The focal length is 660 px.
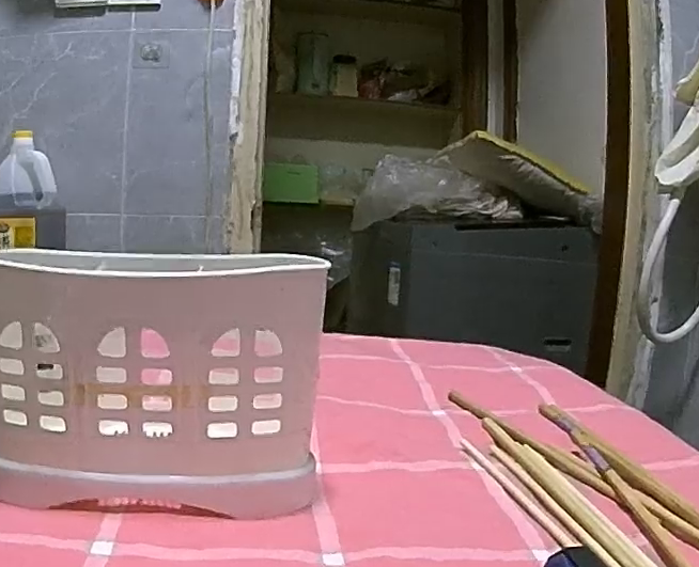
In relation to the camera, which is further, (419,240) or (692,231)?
(419,240)

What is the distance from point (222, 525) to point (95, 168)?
0.782m

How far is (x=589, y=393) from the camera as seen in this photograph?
571mm

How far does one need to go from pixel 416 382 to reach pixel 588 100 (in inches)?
52.28

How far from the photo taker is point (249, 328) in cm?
30.7

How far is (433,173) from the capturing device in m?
1.545

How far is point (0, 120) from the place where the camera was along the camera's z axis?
91.1 centimetres

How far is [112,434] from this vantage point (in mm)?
298

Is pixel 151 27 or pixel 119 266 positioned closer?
pixel 119 266

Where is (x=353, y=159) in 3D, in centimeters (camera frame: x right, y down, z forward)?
(1.9, -44.5, 233.4)

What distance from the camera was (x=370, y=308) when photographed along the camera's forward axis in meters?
1.667

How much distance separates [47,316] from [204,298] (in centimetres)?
7.6

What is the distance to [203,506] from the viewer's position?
309mm

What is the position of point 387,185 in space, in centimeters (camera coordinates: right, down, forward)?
(9.3, -23.4, 155.6)

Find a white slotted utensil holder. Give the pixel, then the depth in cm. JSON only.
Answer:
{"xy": [148, 379], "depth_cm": 29.8}

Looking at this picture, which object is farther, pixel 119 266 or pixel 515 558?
pixel 119 266

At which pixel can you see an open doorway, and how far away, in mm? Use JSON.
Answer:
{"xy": [425, 73], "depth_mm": 2309}

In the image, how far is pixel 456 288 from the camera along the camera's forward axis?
143.3 centimetres

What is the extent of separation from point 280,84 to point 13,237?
5.048ft
